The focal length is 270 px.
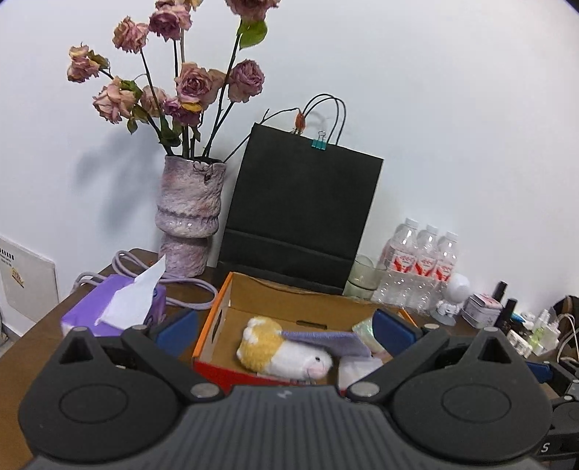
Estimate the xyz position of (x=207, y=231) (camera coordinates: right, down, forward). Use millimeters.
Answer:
(-160, -7, 517)

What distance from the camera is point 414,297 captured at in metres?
0.628

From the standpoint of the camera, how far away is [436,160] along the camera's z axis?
58.5 centimetres

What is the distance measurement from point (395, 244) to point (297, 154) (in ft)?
1.015

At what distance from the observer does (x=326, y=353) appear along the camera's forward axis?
331 mm

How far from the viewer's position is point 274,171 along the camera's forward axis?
488mm

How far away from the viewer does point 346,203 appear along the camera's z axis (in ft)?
1.632

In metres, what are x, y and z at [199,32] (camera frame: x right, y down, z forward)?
(-0.211, -0.486, 0.495)

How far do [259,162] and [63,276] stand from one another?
2.448 ft

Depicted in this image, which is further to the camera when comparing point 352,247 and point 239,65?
point 352,247

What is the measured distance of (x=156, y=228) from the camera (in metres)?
0.619

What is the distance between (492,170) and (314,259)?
1.853 feet

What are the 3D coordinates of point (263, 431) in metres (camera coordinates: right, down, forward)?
(-0.005, 0.039, 0.044)

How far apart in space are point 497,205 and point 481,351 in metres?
0.775

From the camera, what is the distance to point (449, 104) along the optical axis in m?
0.546

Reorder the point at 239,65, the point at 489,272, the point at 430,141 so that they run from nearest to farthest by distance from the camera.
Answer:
the point at 239,65 → the point at 430,141 → the point at 489,272

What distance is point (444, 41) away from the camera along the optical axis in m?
0.499

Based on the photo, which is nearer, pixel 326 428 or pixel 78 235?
pixel 326 428

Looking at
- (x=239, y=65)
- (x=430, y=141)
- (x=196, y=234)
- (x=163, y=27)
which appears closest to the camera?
(x=163, y=27)

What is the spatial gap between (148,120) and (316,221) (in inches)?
14.27

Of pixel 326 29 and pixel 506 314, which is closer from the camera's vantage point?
pixel 326 29

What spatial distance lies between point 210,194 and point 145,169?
23.1cm

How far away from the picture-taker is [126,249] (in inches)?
24.80
